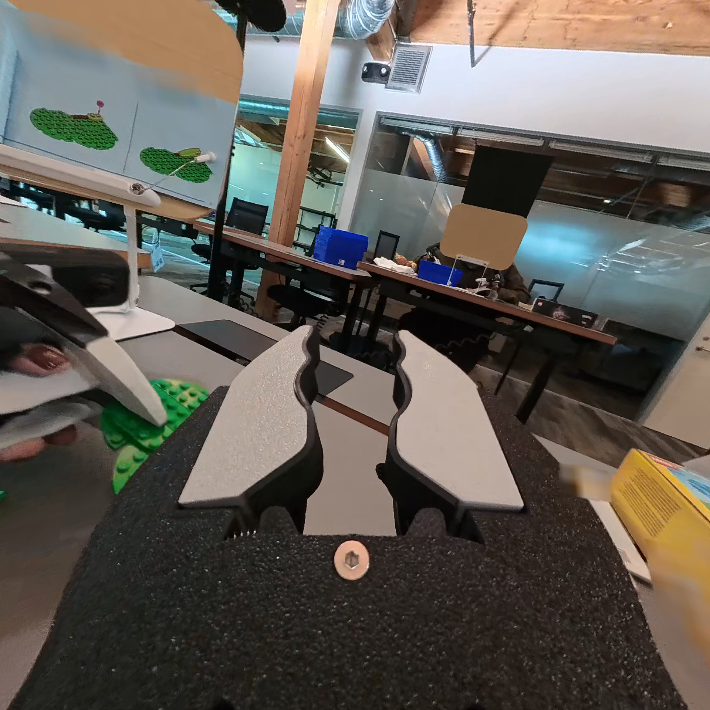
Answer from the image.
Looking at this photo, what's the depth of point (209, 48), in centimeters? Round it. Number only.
34
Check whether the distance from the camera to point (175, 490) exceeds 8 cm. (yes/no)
No
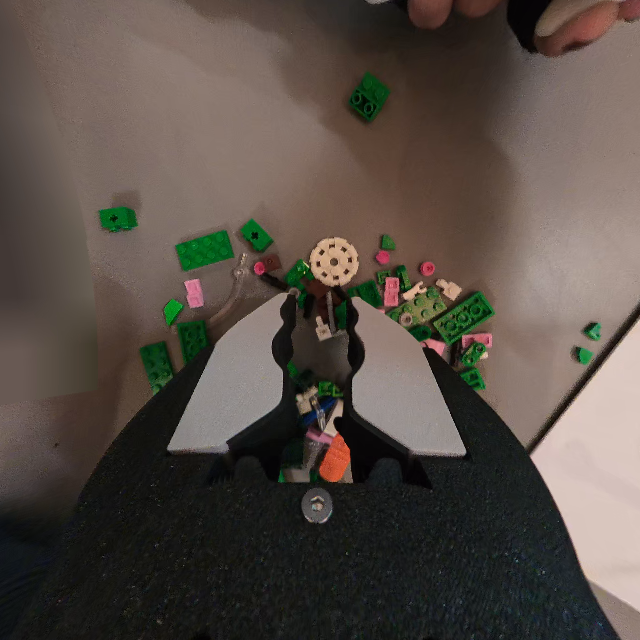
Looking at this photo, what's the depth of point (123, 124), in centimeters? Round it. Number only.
16
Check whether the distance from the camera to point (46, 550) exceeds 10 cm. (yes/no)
Yes
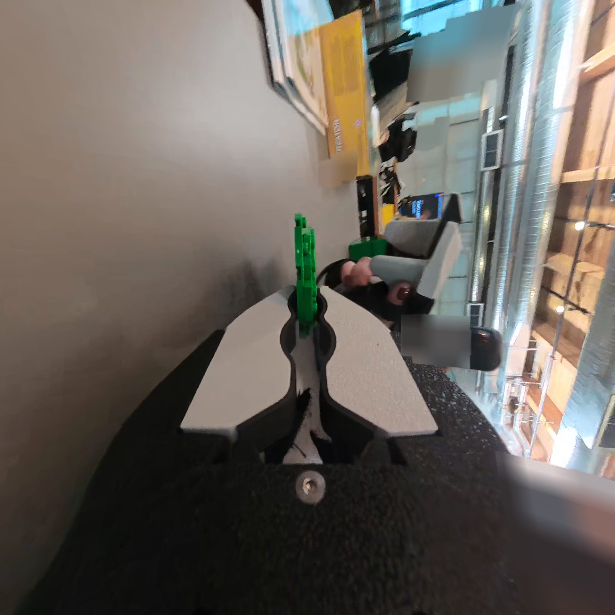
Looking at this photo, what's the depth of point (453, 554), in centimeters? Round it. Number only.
4
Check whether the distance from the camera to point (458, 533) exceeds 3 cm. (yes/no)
Yes
